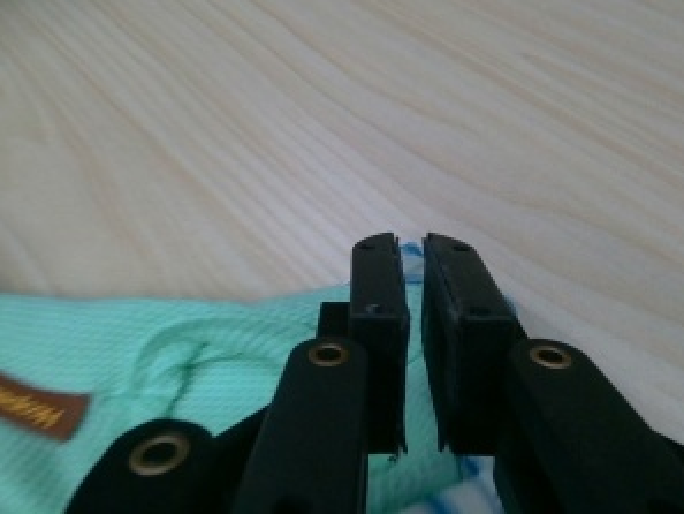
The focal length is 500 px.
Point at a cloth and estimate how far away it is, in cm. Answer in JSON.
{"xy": [102, 342], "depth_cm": 14.3}
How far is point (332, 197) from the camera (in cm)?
17.9
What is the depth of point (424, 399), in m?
0.129
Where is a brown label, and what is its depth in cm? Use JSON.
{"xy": [24, 404], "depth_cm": 13.8}
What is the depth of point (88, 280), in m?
0.168
